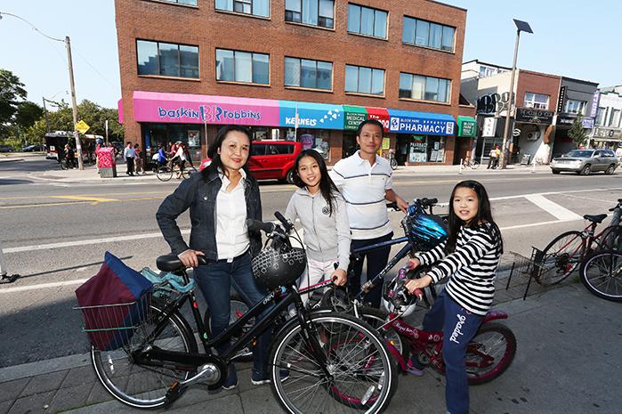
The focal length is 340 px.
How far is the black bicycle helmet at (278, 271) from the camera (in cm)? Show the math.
Edges: (252, 268), (305, 268)
Real size ≈ 33.7 cm
Apparent size = 305 − 252 = 53 px
Distance from the camera = focal length × real size / apparent size = 340 × 33.7 / 53 = 216.2 cm
